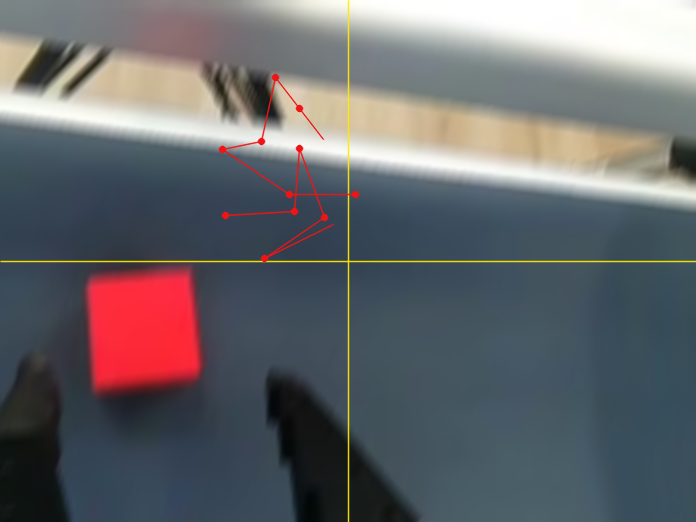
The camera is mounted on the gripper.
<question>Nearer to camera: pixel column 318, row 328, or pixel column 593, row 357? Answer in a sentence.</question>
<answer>Depth-wise, of pixel column 318, row 328 and pixel column 593, row 357, the nearer is pixel column 318, row 328.</answer>
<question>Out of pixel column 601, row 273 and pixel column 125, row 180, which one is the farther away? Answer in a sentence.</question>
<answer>As for pixel column 601, row 273 and pixel column 125, row 180, the farther away is pixel column 601, row 273.</answer>
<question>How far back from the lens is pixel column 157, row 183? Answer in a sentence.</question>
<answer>Measured from the camera, pixel column 157, row 183 is 20.4 cm away.</answer>
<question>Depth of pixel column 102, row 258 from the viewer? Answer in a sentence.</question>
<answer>In camera coordinates, pixel column 102, row 258 has a depth of 19.3 cm.</answer>
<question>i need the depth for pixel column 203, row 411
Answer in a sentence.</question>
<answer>The distance between the lens and pixel column 203, row 411 is 19.4 cm.</answer>
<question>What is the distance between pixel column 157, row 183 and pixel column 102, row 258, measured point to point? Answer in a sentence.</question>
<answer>Measured point to point, pixel column 157, row 183 and pixel column 102, row 258 are 3.1 cm apart.</answer>
